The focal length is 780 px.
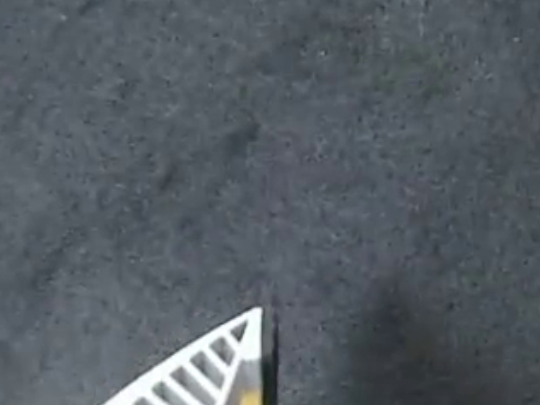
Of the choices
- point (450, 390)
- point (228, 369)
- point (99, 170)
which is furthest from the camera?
point (99, 170)

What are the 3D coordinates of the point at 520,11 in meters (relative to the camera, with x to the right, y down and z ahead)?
(0.046, -0.035, 0.143)

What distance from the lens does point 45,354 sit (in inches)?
6.12

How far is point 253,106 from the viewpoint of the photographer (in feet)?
0.50

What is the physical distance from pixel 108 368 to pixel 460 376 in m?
0.07

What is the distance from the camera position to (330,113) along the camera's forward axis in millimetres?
148

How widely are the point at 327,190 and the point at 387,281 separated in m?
0.02

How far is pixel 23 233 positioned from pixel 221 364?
0.07 metres

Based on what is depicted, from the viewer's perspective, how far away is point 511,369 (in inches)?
5.29

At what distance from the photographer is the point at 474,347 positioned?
0.448ft

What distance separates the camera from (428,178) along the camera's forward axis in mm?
142

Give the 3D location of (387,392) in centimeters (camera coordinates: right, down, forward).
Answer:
(2.1, 3.4, 13.9)

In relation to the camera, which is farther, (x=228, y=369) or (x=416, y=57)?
(x=416, y=57)

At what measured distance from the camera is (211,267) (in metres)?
0.15

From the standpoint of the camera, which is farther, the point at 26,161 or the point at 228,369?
the point at 26,161

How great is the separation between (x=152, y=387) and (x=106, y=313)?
0.05 m

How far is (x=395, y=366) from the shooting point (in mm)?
139

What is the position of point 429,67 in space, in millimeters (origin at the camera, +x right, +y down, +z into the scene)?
(30, -25, 145)

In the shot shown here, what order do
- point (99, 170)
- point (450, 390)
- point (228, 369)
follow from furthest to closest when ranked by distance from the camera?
1. point (99, 170)
2. point (450, 390)
3. point (228, 369)

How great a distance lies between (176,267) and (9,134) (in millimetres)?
46

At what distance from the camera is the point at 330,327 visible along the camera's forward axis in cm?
14.3

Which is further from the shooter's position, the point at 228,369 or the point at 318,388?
the point at 318,388

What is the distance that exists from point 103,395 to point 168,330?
0.02 m
